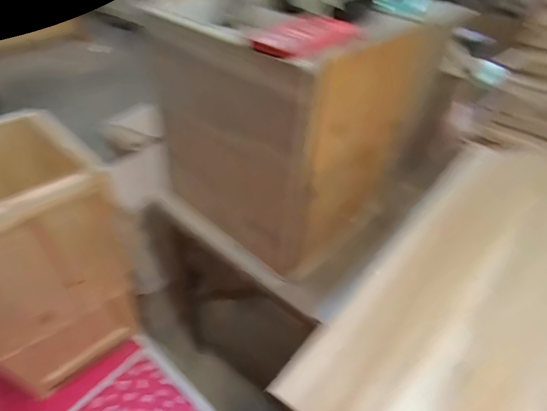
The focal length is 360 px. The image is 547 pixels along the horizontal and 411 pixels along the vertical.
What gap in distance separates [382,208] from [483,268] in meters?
0.339

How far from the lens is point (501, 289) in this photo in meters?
0.427

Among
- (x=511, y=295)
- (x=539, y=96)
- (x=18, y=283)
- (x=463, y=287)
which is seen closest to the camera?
(x=511, y=295)

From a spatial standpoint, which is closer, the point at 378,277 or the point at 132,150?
the point at 378,277

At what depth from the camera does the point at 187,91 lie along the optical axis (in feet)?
1.843

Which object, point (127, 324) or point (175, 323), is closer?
point (127, 324)

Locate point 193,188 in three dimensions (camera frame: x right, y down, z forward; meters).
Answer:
(-0.154, -0.033, 0.683)

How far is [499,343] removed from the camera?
44.3cm

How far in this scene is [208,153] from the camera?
614mm

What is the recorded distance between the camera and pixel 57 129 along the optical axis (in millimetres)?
651

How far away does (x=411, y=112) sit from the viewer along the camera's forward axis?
2.685 feet

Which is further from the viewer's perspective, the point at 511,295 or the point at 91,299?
the point at 91,299

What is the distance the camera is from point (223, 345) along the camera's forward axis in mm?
1199

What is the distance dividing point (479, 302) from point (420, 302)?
7.7 cm

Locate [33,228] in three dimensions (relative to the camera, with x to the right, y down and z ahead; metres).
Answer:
(-0.333, 0.032, 0.494)

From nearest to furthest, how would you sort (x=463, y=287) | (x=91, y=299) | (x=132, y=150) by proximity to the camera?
(x=463, y=287), (x=91, y=299), (x=132, y=150)

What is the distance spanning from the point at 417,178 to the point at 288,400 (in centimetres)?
72.6

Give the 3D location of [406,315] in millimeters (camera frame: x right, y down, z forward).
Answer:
(194, 161, 520)

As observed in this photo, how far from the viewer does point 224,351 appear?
1198 mm

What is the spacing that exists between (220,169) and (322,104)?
0.253 meters

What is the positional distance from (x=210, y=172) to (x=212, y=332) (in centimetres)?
75.2

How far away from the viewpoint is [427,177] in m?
0.915

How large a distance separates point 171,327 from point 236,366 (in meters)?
0.256
